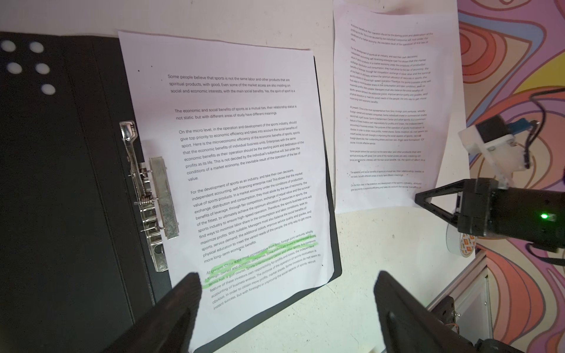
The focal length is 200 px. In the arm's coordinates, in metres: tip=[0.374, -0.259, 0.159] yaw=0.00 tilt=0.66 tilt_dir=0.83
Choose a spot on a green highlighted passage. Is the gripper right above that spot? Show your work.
Green highlighted passage: at (232, 266)
Going straight down, the gripper lands at: (222, 223)
Gap right in the picture ≈ 0.011 m
Gap up in the picture ≈ -0.048 m
Picture right, in the arm's axes = (cos(yaw), sin(yaw)) = (cos(0.00), sin(0.00)) = (1.000, 0.000)
Picture up, in the arm's axes = (-sin(yaw), cos(yaw)) = (0.000, 1.000)
Move = gap right · picture right + gap up · picture up = 0.011 · (1.000, 0.000) + (-0.048) · (0.000, 1.000) = (0.011, -0.048) m
Goal = tip + move = (0.374, -0.259) + (0.011, -0.048) = (0.385, -0.307) m
Distance to move = √(0.011² + (-0.048)²) = 0.049 m
Lined up (within 0.02 m)? 0.049 ≥ 0.02, so no
